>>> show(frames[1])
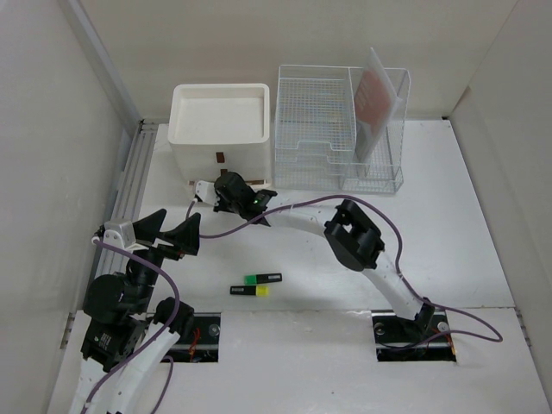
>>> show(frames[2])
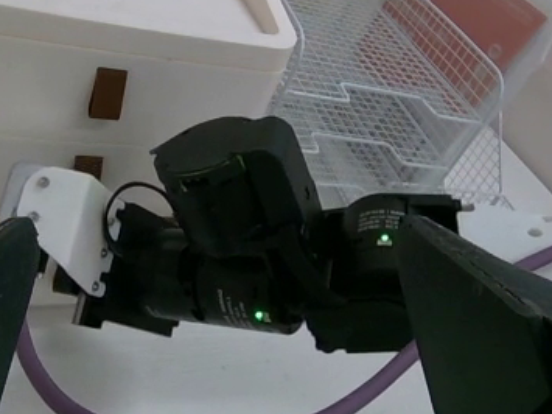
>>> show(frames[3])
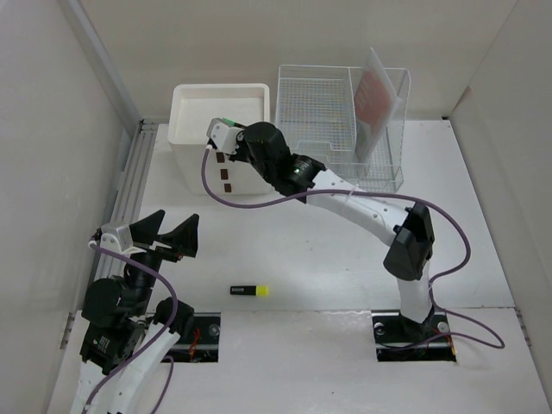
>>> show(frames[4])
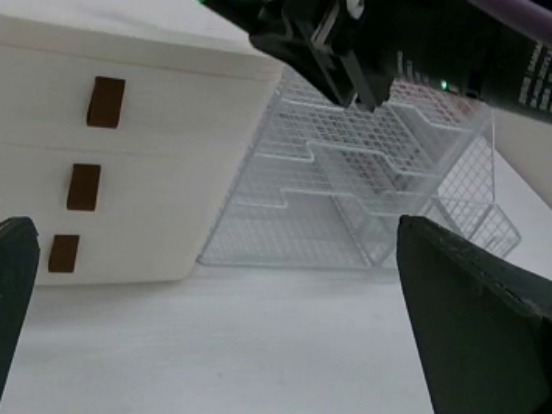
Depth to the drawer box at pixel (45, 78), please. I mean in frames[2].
roughly 0.372 m

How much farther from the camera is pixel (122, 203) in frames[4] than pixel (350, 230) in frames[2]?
0.147 m

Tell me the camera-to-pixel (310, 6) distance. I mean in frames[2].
roughly 0.784 m

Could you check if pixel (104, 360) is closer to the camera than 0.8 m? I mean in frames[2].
yes

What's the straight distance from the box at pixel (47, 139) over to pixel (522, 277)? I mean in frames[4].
roughly 0.368 m

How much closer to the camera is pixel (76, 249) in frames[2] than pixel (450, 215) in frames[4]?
0.508 m

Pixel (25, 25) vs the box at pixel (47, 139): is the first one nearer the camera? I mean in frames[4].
yes

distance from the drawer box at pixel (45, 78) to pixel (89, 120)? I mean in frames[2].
roughly 0.045 m

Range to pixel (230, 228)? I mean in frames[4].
roughly 0.677 m

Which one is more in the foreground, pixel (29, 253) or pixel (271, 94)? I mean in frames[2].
pixel (29, 253)

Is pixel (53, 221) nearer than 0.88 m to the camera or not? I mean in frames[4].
yes

